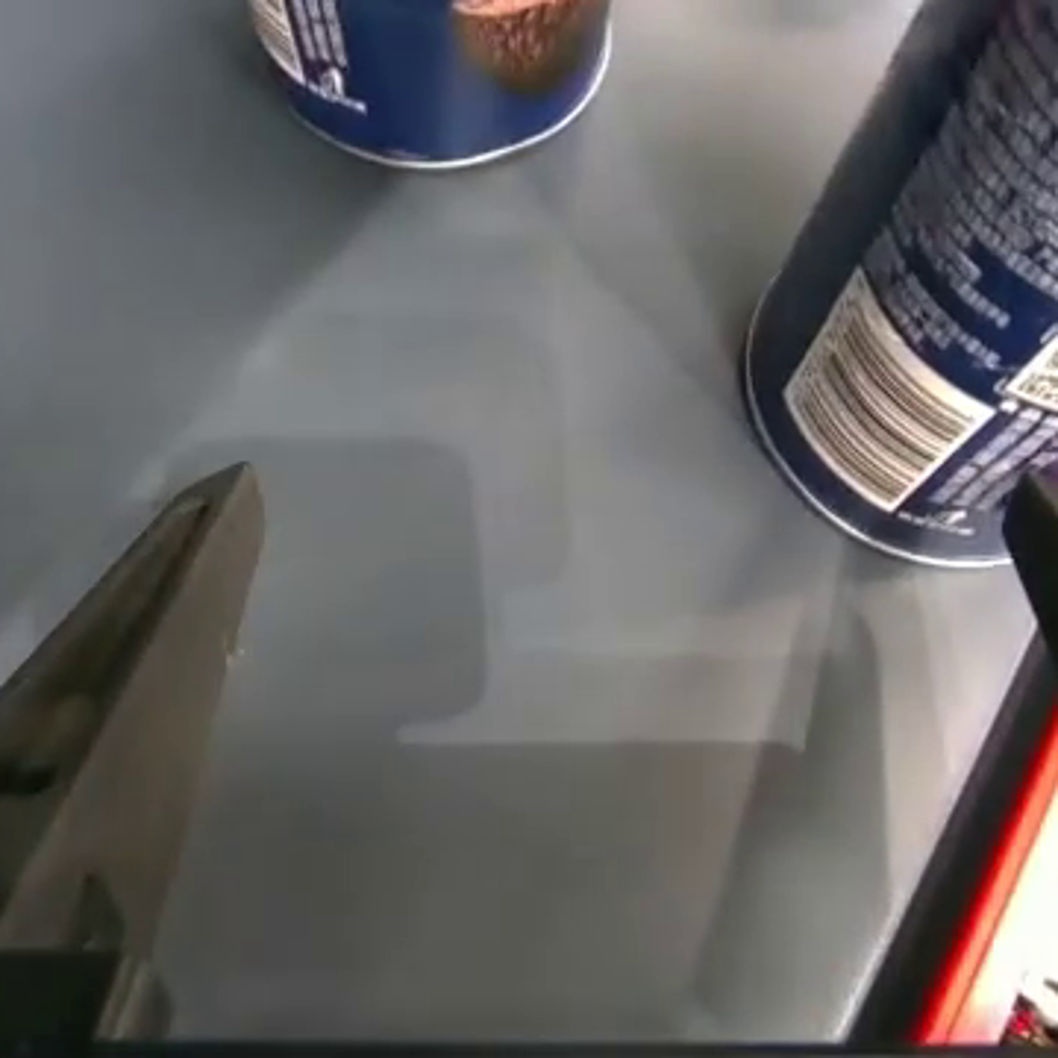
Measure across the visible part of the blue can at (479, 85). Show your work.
Actual size ≈ 5.7 cm
Edges: (283, 85), (598, 85)
Size in the image = 598 − 283 = 315 px
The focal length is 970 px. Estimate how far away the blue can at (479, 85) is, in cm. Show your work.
Depth = focal length × actual size ÷ size in the image = 970 × 5.7 ÷ 315 = 17.6 cm
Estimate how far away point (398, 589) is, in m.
0.151
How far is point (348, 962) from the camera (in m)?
0.132
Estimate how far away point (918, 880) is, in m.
0.139
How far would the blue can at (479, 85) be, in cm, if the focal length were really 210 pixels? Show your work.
Depth = focal length × actual size ÷ size in the image = 210 × 5.7 ÷ 315 = 3.8 cm
